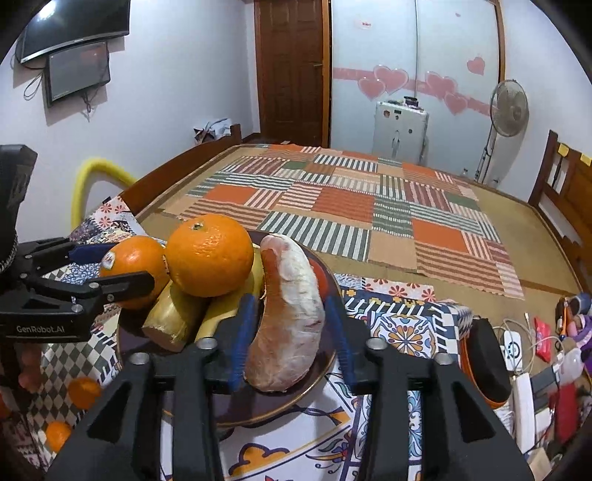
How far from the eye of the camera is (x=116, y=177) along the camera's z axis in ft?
3.451

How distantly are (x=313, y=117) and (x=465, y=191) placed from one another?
197.1 centimetres

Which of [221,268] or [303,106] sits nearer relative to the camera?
[221,268]

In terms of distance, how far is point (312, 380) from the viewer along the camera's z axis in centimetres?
12.4

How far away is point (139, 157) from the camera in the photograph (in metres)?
1.203

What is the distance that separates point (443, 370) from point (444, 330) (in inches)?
5.71

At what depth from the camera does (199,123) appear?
66.27 inches

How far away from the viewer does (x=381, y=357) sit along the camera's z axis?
68 millimetres

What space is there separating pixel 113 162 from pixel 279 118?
6.505 feet

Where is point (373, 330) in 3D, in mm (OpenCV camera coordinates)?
(73, 73, 178)

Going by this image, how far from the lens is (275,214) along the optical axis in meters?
0.657

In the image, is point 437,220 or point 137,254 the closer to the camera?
point 137,254

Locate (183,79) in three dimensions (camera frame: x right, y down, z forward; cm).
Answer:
(-83.6, -130.8, 130.7)

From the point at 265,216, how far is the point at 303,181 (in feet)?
0.859

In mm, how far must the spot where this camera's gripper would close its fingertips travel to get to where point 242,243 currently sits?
52

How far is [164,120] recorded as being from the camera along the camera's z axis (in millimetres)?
1307

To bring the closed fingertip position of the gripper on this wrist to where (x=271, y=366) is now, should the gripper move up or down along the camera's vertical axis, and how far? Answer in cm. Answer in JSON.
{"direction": "down", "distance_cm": 3.4}

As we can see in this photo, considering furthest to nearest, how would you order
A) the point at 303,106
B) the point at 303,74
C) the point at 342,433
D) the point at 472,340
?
the point at 303,106 → the point at 303,74 → the point at 472,340 → the point at 342,433

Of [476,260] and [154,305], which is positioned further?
[476,260]

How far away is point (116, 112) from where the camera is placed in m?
0.899

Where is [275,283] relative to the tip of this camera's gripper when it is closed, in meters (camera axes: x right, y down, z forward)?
(-0.009, -0.014, 0.006)

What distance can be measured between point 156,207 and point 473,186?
1459 mm

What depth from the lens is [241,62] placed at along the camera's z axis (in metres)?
1.918

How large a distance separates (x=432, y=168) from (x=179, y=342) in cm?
213.5

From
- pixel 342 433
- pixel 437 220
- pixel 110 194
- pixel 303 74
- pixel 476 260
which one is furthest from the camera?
pixel 303 74

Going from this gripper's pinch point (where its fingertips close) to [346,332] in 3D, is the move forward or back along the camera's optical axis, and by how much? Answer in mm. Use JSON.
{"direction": "back", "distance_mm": 44}

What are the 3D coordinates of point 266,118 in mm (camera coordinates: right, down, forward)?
(-278, -1545, 2484)
